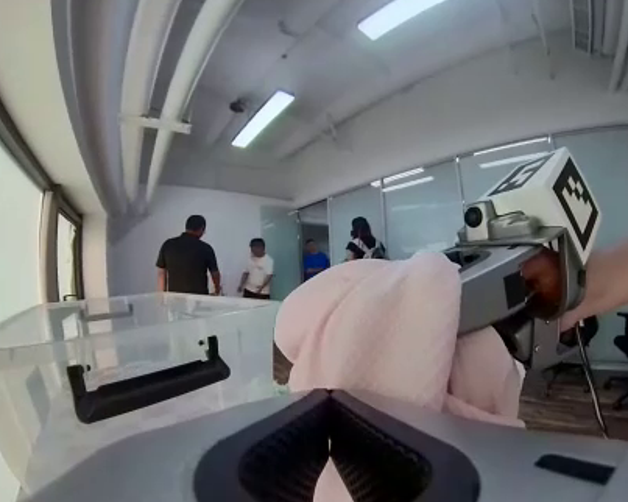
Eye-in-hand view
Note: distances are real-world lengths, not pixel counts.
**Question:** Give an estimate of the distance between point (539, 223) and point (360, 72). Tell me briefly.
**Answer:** I get 10.6 feet.

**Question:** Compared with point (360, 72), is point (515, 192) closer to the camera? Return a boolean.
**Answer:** True

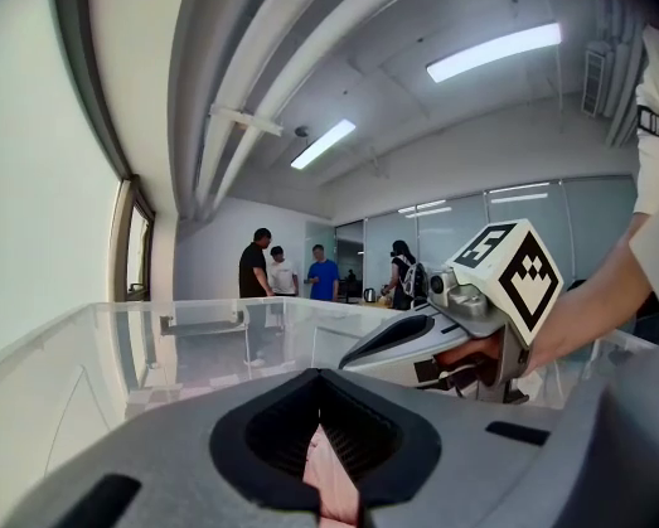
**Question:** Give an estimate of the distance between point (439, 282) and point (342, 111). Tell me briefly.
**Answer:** I get 9.9 feet.

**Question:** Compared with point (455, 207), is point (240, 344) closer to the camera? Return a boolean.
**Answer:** True

